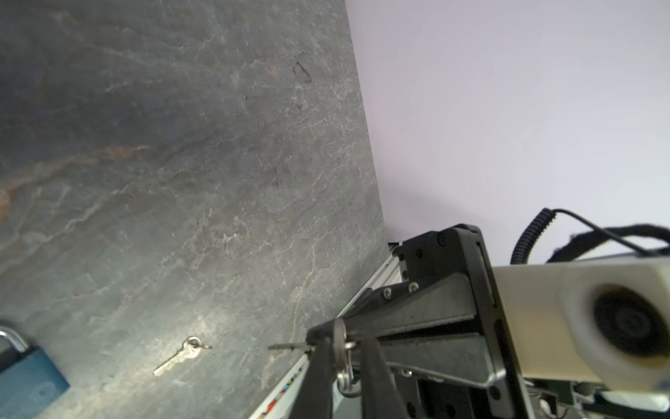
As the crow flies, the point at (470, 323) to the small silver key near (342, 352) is 6.8 centimetres.
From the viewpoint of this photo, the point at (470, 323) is 12.2 centimetres away.
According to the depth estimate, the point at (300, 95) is 44.1 centimetres from the camera.
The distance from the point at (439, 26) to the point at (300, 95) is 38.7 centimetres.
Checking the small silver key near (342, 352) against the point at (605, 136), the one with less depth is the small silver key near (342, 352).
